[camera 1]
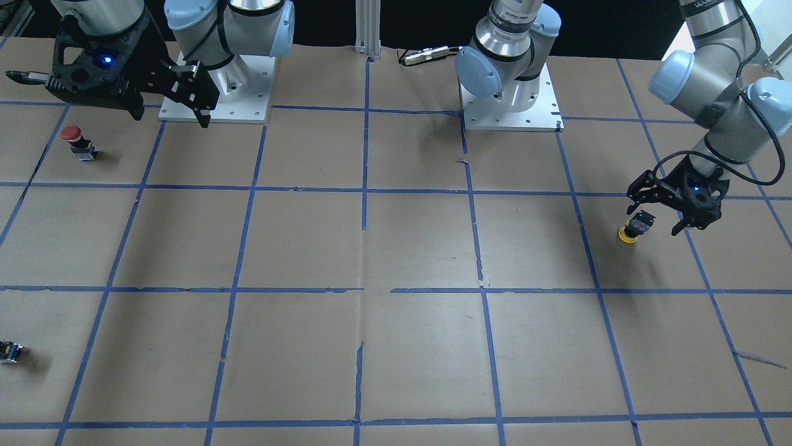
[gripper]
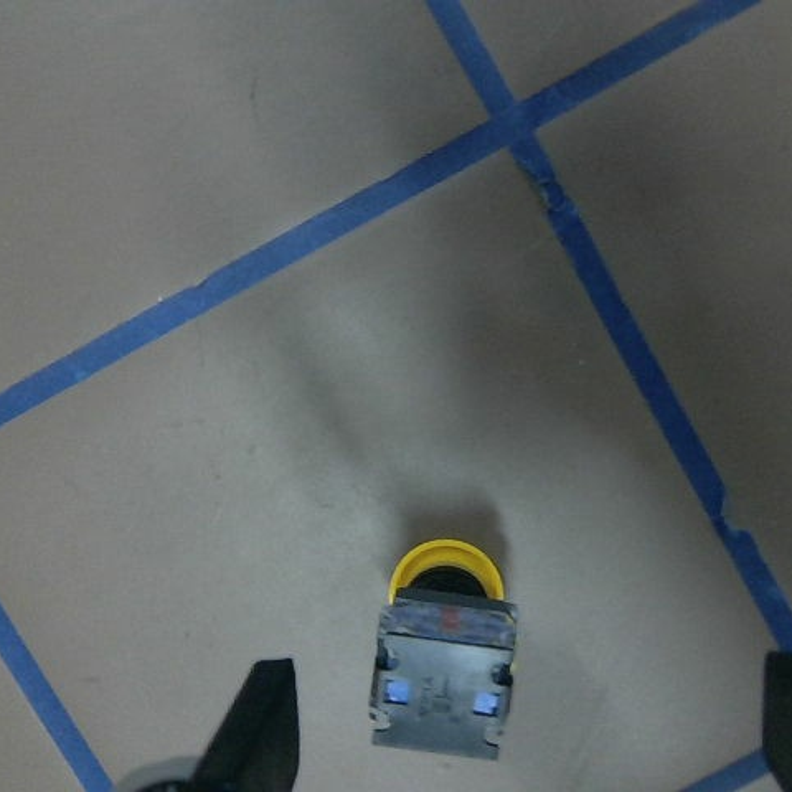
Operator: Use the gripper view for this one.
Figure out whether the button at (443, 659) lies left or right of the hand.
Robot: Left
